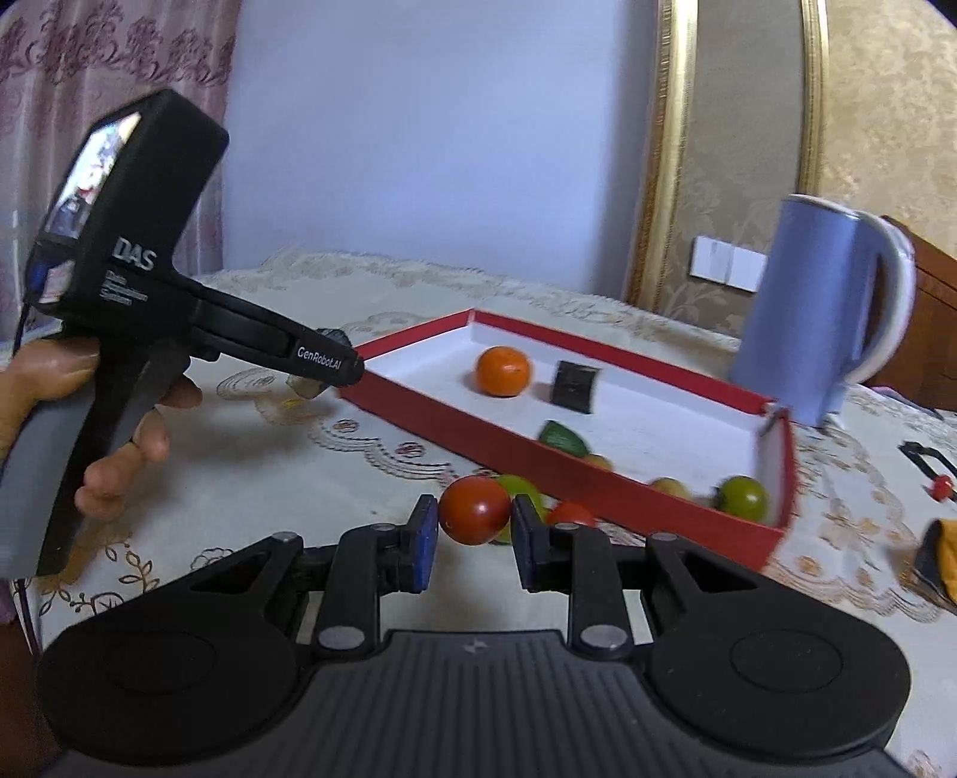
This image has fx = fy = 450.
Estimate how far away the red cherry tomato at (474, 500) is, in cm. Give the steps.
True span ~ 2.2 cm
Endpoints: (474, 476), (474, 544)
Span in pixels = 544 - 476 = 68 px
Depth = focal length * true span / span in pixels = 450 * 2.2 / 68 = 14.6 cm
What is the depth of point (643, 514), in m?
0.22
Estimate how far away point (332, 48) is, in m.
0.91
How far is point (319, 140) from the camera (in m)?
1.04
